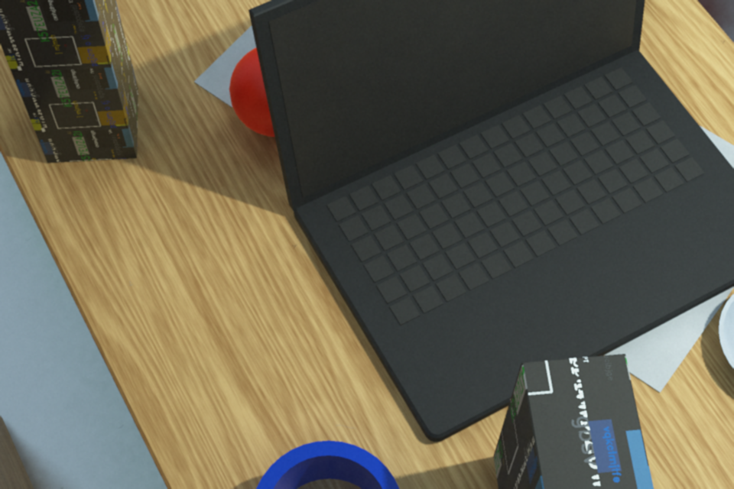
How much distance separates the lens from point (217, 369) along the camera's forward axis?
0.89 m

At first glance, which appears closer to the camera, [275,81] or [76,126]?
[275,81]

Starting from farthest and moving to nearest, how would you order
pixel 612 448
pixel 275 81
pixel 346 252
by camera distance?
pixel 346 252, pixel 275 81, pixel 612 448

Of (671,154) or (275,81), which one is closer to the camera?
(275,81)

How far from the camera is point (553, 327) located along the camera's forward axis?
0.90 metres

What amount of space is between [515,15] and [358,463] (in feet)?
1.11

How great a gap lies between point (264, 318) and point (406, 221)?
0.13 meters

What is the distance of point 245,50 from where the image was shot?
1020 millimetres

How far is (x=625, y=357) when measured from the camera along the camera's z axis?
72.1 centimetres

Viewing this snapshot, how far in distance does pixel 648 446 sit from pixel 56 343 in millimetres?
1103

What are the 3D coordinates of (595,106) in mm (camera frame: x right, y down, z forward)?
(177, -107, 984)

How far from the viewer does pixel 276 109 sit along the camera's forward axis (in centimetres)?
85.8

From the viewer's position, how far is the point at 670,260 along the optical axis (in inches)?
36.31

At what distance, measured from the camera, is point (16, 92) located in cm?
100.0

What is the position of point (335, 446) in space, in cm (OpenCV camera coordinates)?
(-2.0, 13.0, 81.5)

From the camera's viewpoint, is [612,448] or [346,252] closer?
[612,448]

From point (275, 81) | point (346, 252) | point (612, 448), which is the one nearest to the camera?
point (612, 448)

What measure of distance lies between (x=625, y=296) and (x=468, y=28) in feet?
0.72

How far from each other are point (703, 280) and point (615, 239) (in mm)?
69

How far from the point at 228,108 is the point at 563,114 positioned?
0.855ft

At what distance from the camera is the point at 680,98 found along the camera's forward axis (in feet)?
3.30

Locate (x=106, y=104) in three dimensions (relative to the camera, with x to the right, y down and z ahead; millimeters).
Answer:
(-186, -100, 907)

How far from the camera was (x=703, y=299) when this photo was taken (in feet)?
2.98
